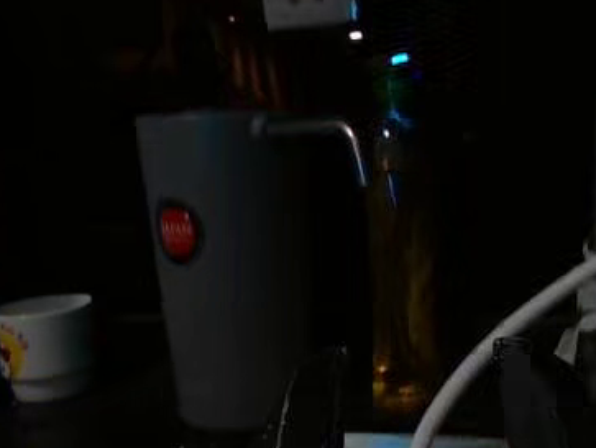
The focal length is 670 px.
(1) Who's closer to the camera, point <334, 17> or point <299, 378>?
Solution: It's point <299, 378>.
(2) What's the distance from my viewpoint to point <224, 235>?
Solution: Roughly 0.486 m from the viewpoint.
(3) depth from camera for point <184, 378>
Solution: Close to 0.527 m.
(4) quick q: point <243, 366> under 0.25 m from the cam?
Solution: nope
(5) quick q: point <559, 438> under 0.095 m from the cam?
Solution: yep
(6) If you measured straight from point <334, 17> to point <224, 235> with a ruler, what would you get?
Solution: Best guess: 0.229 m.
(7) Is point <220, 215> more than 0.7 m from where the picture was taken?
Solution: nope
